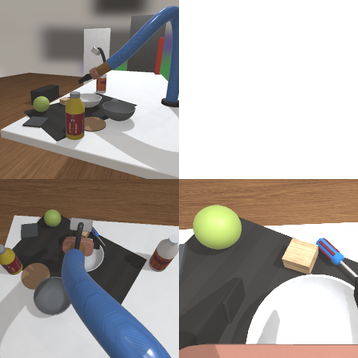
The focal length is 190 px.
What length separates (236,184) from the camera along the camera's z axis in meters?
1.50

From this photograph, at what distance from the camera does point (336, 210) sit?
1.16 metres

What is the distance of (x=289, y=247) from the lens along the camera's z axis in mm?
267

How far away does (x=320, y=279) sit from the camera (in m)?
0.22

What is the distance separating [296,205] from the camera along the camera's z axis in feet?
4.12

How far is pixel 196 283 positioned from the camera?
0.30m

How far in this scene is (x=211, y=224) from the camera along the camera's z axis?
26.9cm

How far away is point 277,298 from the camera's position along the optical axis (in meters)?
0.23

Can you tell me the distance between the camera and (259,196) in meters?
1.38
